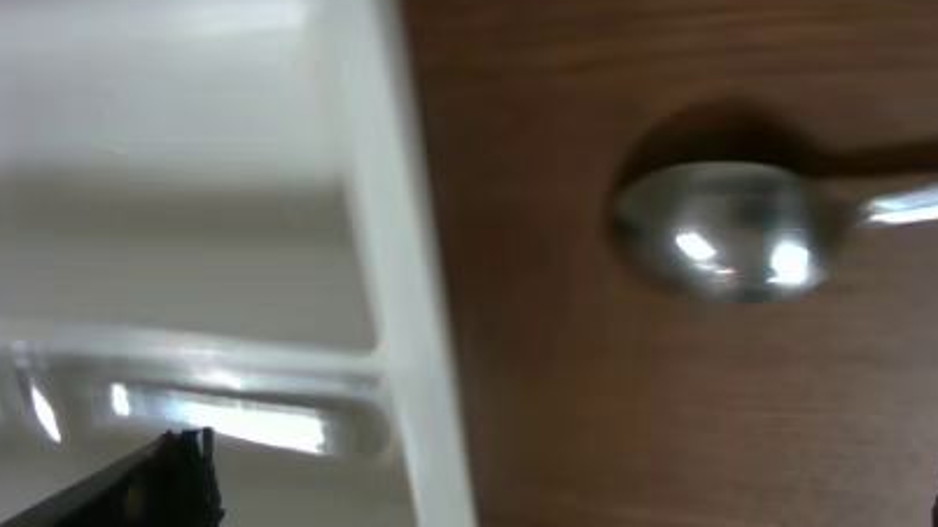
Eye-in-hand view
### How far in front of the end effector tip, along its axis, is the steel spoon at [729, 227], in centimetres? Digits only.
11.3

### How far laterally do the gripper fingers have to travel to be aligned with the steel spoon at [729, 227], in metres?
0.043 to the right

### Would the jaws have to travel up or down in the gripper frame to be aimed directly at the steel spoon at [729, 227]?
down

